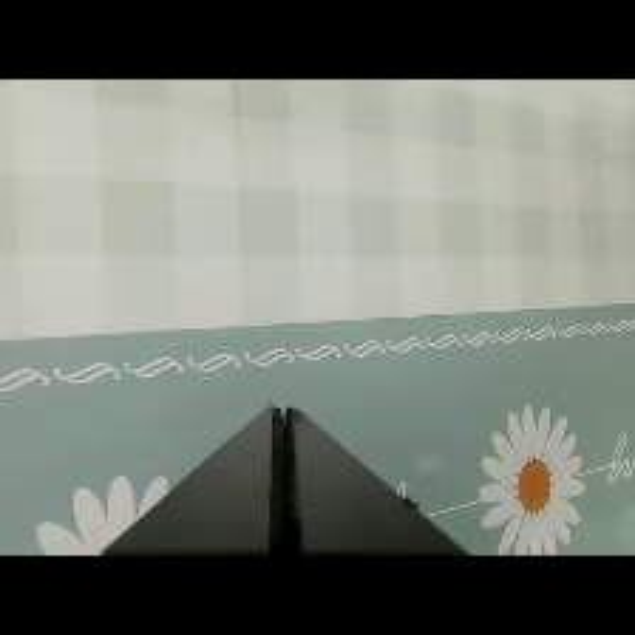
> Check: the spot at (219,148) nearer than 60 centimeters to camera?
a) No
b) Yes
b) Yes
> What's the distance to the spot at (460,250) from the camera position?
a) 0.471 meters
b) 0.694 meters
a) 0.471 meters
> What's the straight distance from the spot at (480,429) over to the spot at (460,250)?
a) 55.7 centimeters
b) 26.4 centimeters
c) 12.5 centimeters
c) 12.5 centimeters
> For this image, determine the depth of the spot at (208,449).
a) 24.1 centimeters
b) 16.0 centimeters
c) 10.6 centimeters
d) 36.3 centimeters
d) 36.3 centimeters
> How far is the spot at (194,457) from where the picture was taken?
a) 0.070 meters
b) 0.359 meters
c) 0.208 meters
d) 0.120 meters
b) 0.359 meters
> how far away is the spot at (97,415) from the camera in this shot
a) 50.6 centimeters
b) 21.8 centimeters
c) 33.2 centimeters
c) 33.2 centimeters
